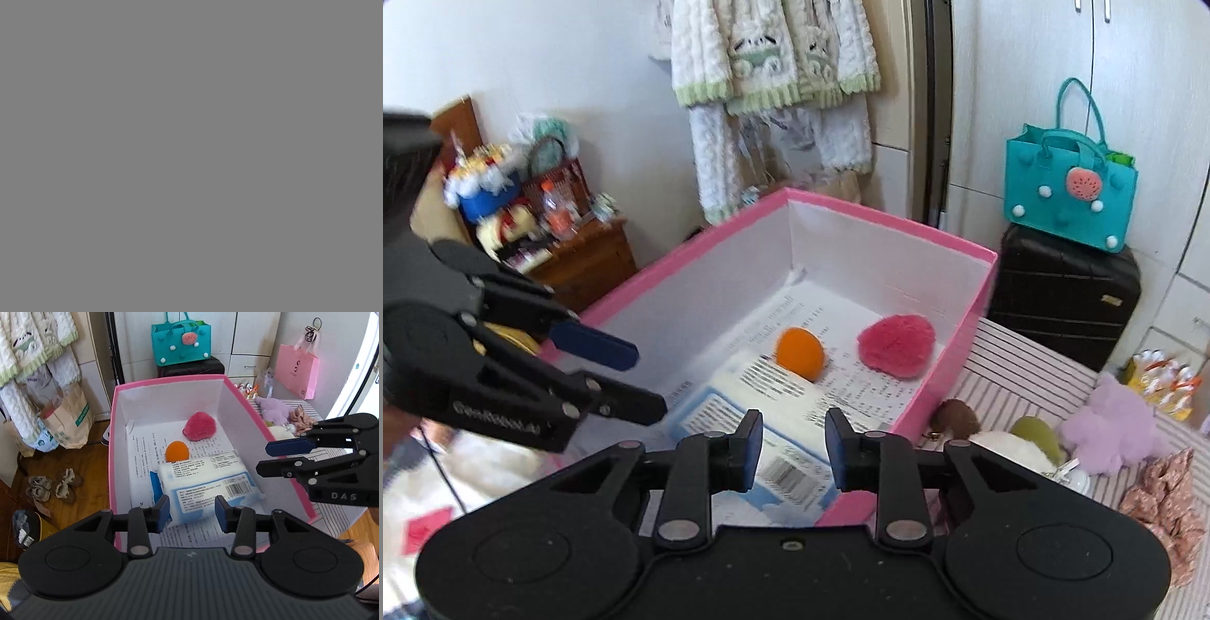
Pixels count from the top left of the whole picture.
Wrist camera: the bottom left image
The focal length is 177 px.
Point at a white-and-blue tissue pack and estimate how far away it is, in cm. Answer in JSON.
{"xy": [208, 482], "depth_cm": 25.4}
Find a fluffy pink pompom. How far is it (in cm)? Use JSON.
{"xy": [200, 426], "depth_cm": 33.0}
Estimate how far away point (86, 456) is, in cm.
111.8
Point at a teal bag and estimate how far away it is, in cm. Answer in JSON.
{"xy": [181, 340], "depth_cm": 72.0}
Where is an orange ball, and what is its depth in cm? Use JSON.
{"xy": [177, 455], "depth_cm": 28.1}
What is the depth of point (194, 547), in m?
0.230
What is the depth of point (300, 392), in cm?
82.2
